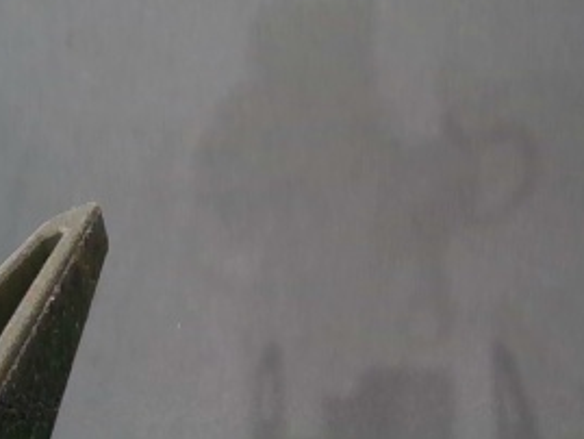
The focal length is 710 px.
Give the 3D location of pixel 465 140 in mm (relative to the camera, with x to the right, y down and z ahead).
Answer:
(85, -38, 342)

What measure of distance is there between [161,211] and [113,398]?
95 mm

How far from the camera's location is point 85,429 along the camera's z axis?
344 mm

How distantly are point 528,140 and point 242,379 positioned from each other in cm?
18.0

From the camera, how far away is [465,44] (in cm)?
35.0

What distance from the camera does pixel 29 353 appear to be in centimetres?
9.1

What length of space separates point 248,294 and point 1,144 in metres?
0.152

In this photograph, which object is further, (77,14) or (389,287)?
(77,14)

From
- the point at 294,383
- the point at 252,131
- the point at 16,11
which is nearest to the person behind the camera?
the point at 294,383

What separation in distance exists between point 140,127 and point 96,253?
252 millimetres

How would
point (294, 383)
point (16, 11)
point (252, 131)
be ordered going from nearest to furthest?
point (294, 383) < point (252, 131) < point (16, 11)

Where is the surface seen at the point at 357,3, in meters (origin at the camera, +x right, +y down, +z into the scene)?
(0.033, -0.109, 0.360)

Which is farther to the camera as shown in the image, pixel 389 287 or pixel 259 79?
pixel 259 79

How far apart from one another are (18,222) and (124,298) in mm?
69

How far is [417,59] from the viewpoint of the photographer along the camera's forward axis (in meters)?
0.352

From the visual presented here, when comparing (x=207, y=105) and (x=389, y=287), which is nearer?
(x=389, y=287)

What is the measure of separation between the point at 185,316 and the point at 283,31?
151 millimetres

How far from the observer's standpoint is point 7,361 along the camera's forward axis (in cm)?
8.6

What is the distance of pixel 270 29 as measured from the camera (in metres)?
0.364

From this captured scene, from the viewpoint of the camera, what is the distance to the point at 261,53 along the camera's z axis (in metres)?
0.362

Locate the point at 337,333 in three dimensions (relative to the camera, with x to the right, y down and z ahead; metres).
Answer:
(0.022, 0.055, 0.336)

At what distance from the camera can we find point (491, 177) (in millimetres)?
338

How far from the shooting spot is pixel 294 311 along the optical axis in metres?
0.340
